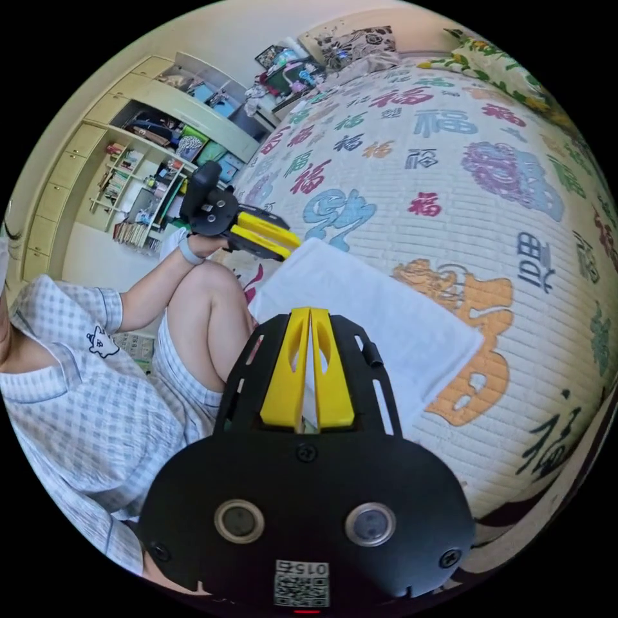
estimated depth of the spot at pixel (302, 163) (centimeters): 42
greater camera distance (the spot at pixel (234, 173), the spot at pixel (163, 408)): spot at pixel (234, 173)
est. distance the spot at pixel (412, 412) to the spot at pixel (163, 408) (centimeters): 40
distance from camera to the spot at pixel (412, 412) (centimeters): 16
the spot at pixel (181, 275) range from camera (centimeters): 31
the spot at pixel (221, 199) depth estimate (centimeters): 23
